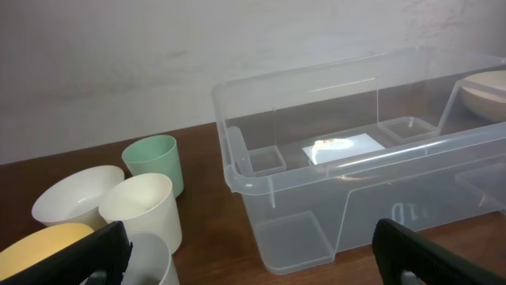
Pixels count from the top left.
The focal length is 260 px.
In this shot, which object is closer to the gripper's fingertips, the yellow bowl at x=46, y=241 or the white round bowl at x=67, y=203?
the yellow bowl

in the picture, is the yellow bowl at x=46, y=241 down or up relative to the container at x=353, y=135?
down

For the container at x=353, y=135 to end up at the yellow bowl at x=46, y=241, does it shift right or left?
left

